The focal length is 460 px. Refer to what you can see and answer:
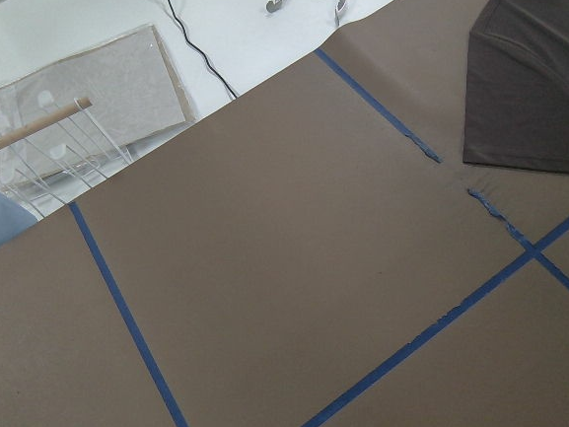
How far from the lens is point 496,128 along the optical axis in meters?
0.561

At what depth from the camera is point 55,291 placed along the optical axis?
0.557 metres

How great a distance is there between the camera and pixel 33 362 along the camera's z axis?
0.521 m

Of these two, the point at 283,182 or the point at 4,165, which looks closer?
the point at 283,182

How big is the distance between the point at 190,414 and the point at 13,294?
0.274 metres

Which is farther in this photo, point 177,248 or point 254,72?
point 254,72

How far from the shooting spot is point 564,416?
0.415 metres

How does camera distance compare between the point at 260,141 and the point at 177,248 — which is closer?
the point at 177,248

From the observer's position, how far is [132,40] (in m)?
0.877

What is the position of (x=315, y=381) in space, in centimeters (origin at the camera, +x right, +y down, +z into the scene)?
(3.1, 17.0, 46.5)

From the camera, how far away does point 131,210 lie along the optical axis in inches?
23.26

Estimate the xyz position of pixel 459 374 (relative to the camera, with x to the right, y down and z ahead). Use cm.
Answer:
(17.1, 15.7, 44.6)

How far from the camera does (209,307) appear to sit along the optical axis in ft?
1.696

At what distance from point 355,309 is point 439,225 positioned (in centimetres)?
13.6

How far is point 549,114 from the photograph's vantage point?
558 millimetres

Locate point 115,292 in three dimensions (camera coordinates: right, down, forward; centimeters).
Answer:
(-19.8, 9.3, 54.3)

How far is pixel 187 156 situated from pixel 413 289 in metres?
0.335

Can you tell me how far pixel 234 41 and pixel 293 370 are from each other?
616 millimetres

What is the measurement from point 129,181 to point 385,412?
0.418m

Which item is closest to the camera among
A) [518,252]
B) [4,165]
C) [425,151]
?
[518,252]

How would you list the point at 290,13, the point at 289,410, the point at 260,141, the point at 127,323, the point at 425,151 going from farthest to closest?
the point at 290,13 → the point at 260,141 → the point at 425,151 → the point at 127,323 → the point at 289,410

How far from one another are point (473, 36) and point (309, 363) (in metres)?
0.493

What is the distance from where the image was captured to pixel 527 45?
61.1cm
